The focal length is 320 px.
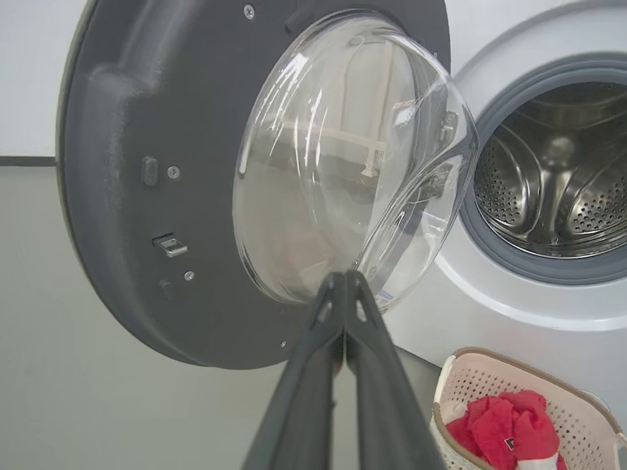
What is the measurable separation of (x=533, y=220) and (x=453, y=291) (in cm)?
40.4

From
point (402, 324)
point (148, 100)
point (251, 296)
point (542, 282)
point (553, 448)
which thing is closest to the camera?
point (148, 100)

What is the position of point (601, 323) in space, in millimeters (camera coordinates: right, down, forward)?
(475, 146, 470)

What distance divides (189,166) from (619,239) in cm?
59.9

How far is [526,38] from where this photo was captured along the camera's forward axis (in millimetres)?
418

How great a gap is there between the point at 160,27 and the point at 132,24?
13 mm

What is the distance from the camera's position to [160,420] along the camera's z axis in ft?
1.896

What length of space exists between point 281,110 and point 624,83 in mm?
461

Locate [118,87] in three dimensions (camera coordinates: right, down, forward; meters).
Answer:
(-0.098, -0.074, 0.171)

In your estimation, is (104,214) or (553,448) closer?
(104,214)

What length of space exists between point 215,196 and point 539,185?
2.736 feet

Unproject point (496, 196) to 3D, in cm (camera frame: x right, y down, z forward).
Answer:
(49.3, -10.3, 82.4)

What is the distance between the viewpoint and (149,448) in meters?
0.533

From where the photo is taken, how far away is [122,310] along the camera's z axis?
21.2 centimetres

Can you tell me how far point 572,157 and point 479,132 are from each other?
400 mm

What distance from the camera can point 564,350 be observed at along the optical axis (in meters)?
0.507

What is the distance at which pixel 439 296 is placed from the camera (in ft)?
1.994

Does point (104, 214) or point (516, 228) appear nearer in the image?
point (104, 214)

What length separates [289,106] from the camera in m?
0.233

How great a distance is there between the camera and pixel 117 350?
703mm

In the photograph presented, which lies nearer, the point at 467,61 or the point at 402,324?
the point at 467,61

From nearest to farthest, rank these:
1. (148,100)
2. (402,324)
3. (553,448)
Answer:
(148,100) → (553,448) → (402,324)

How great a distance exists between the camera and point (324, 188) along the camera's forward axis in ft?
0.839
